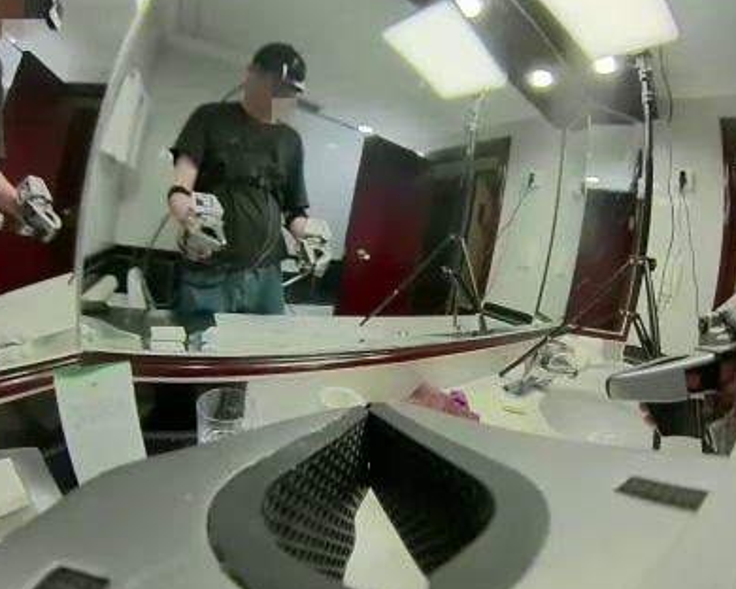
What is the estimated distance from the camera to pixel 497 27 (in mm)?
716

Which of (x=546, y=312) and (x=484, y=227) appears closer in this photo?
(x=546, y=312)

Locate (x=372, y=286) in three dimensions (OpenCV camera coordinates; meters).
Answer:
(0.034, -0.062, 2.089)

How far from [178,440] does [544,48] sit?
5.030ft

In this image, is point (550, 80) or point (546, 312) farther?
point (546, 312)

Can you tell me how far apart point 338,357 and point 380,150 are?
1.790m

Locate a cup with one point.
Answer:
(217, 412)

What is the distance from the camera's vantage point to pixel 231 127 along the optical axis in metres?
0.813

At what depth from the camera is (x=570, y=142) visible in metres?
1.259

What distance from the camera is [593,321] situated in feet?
3.847

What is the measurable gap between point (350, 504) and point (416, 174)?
229.0cm

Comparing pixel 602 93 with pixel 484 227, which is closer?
pixel 602 93

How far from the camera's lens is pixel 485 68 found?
2.542 feet

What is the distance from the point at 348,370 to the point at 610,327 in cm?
132.5

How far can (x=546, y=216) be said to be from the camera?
141.4 cm

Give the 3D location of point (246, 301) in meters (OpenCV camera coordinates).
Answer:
(-0.440, 0.029, 0.986)

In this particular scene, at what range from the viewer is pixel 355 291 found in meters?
2.018

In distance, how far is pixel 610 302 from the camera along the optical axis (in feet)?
3.700
